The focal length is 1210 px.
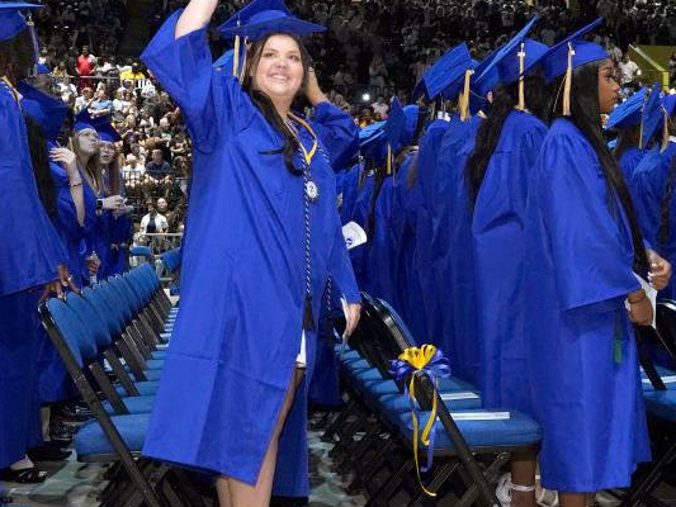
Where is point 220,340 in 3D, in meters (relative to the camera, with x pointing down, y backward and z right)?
(0.26, -3.63, -0.35)

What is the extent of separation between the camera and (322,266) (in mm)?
3904

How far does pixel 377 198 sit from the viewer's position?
25.0ft

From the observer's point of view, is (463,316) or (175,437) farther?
(463,316)

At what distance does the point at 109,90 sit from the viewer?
20.1m

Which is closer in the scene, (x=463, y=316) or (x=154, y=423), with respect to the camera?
(x=154, y=423)

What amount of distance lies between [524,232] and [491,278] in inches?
12.0

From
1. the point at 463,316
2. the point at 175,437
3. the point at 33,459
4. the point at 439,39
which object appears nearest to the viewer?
the point at 175,437

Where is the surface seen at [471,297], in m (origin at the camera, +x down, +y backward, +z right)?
(0.18, -5.01, 0.55)

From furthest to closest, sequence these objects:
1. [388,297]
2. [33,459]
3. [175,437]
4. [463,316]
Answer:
[388,297], [33,459], [463,316], [175,437]

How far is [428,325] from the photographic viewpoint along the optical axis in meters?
5.99

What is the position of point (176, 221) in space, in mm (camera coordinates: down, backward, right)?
(-390, -14698, -1927)

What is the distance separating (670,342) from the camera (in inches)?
172

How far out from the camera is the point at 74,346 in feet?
12.9

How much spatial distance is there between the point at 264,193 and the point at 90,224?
3957 mm

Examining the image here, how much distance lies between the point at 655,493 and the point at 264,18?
8.85ft

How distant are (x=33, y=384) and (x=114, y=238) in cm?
307

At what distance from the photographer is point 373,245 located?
754cm

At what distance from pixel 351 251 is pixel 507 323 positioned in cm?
347

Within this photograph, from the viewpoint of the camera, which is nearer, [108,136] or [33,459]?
[33,459]

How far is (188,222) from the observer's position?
3.85 meters

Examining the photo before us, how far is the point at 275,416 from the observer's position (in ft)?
12.0

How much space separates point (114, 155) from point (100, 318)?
10.5 feet
